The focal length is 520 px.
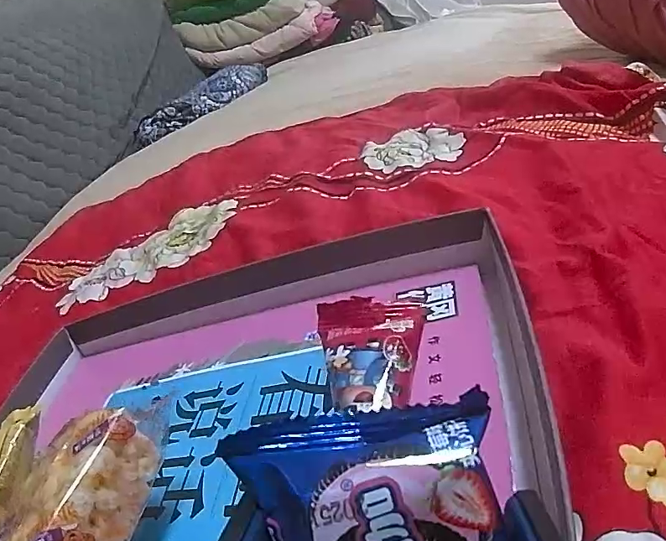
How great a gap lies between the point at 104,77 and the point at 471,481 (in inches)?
57.01

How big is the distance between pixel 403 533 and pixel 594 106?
0.420m

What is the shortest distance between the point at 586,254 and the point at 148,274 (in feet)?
1.158

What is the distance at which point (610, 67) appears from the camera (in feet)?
1.351

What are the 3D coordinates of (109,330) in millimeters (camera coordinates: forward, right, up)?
(339, -159, -37)

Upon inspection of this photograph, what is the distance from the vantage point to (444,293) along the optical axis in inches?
10.17

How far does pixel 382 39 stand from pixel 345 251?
1380 millimetres

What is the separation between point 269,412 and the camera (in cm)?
22.7

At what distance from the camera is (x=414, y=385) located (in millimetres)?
207

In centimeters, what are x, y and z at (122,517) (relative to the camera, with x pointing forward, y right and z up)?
(15.3, -7.6, -8.1)

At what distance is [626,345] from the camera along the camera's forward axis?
0.601ft

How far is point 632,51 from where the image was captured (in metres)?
0.602

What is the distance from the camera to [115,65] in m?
1.307

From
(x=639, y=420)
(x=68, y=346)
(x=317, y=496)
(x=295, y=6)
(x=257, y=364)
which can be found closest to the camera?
(x=317, y=496)

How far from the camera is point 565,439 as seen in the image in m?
0.157

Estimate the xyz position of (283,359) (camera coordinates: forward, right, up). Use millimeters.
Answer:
(259, -25, -45)

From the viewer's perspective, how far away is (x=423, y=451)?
0.363 feet

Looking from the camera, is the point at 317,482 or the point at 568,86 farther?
the point at 568,86

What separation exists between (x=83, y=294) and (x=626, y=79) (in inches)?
20.95

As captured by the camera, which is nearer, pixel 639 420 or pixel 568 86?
pixel 639 420

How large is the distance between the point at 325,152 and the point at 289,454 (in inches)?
17.75

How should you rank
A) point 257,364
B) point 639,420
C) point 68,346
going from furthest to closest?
1. point 68,346
2. point 257,364
3. point 639,420

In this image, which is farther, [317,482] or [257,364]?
[257,364]
